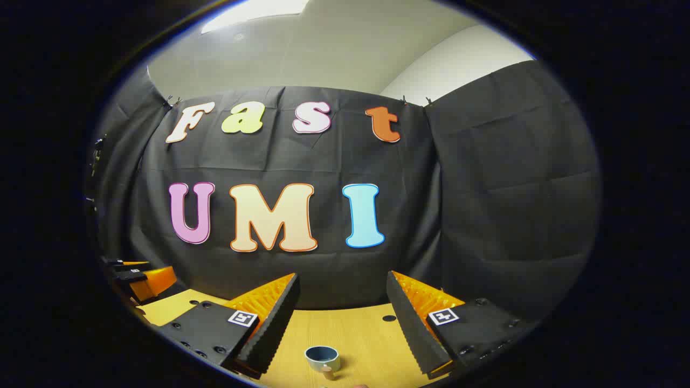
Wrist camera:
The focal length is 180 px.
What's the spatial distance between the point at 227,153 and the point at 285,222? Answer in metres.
Around 0.436 m

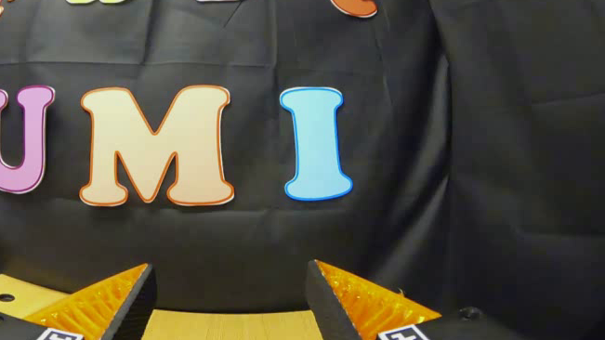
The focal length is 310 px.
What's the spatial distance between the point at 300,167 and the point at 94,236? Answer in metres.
Around 0.527 m

